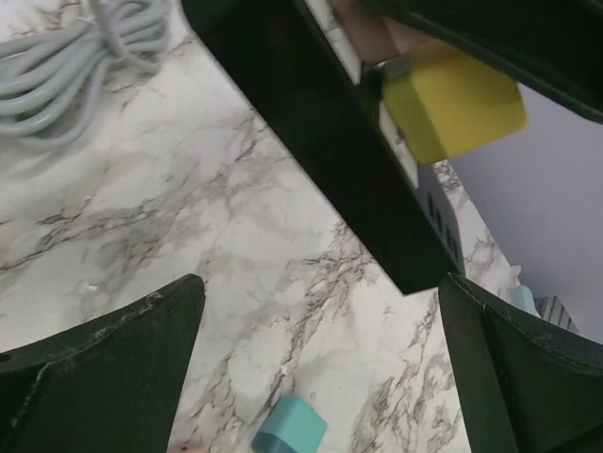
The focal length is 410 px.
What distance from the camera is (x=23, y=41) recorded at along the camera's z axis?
282mm

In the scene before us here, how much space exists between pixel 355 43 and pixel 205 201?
0.750 feet

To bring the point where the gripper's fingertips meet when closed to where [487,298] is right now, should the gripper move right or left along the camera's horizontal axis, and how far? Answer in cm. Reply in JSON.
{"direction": "right", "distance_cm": 4.4}

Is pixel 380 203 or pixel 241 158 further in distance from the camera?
pixel 241 158

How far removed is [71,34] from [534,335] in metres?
0.34

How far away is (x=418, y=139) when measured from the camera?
0.16 m

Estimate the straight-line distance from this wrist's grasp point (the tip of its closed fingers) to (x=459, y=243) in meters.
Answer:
0.08

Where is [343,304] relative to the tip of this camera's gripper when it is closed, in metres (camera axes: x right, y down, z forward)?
(0.033, 0.055, 0.246)

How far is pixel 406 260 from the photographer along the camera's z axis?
0.17 metres

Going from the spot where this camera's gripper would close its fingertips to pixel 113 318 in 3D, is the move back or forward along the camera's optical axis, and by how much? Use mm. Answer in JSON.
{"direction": "back", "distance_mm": 45}

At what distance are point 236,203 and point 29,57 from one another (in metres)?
0.17

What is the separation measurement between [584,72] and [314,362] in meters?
0.31

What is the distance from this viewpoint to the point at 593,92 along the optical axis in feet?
0.35

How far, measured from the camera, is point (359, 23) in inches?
5.03

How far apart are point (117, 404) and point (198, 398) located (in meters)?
0.22

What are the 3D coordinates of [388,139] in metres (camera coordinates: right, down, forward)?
(0.031, -0.030, 0.141)

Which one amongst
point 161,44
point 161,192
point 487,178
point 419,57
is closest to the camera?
point 419,57

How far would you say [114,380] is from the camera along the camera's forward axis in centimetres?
9.3

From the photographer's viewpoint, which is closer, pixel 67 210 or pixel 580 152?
pixel 67 210

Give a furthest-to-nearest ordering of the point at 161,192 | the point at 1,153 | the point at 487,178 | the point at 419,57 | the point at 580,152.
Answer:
the point at 487,178
the point at 580,152
the point at 161,192
the point at 1,153
the point at 419,57

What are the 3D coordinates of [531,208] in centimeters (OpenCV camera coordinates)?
(34.0, -2.7, 56.9)

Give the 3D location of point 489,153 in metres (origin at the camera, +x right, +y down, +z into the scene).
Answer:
(0.267, -0.104, 0.554)

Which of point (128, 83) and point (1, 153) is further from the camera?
point (128, 83)

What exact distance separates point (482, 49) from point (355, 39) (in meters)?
0.04

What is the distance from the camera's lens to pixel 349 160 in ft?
0.47

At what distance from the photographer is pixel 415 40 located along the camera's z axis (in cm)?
12.9

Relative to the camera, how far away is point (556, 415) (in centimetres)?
6.7
